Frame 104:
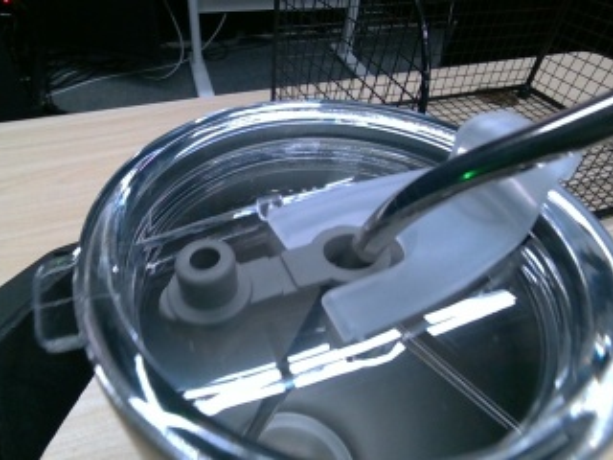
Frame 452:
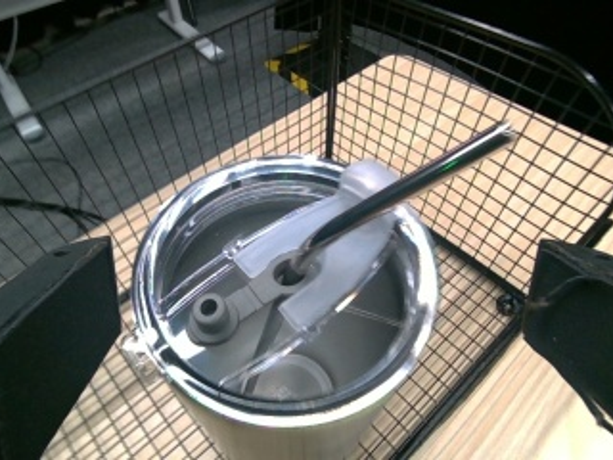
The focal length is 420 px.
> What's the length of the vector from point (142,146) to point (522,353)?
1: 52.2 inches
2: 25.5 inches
1
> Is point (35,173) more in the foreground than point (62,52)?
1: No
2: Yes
2
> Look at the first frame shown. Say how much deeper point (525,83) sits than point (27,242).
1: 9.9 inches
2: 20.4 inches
1
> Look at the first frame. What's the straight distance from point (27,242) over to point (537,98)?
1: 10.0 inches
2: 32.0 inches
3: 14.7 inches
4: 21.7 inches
4
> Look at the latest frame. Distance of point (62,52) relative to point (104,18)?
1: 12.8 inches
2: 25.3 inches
1
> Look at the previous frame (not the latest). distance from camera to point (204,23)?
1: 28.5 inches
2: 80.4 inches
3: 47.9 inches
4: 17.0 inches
2
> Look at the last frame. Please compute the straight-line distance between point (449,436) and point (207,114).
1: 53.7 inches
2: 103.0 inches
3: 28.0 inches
1
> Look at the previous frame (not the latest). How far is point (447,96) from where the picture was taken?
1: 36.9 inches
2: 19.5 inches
2
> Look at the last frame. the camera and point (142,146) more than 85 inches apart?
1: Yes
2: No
2
